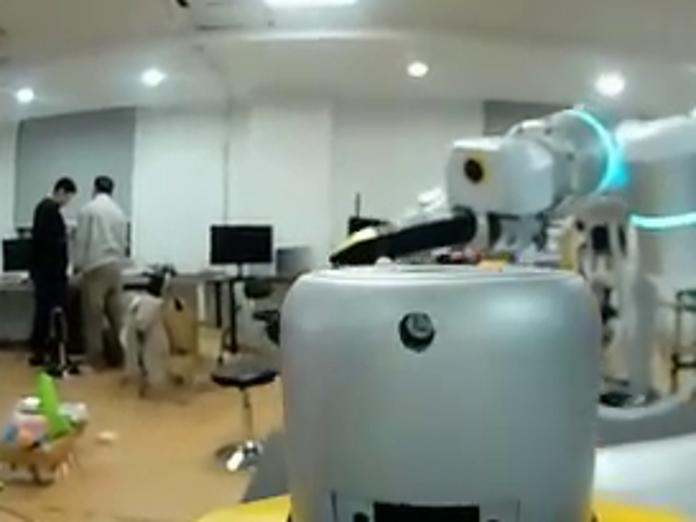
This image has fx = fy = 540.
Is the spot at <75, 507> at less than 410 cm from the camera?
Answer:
yes
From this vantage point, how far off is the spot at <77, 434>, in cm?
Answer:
225.9 cm
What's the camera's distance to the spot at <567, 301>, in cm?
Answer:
7.5 cm
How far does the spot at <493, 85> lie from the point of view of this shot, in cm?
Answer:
473.3 cm
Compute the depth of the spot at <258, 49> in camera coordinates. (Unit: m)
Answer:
3.940 m
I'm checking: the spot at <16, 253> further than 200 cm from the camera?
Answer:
yes
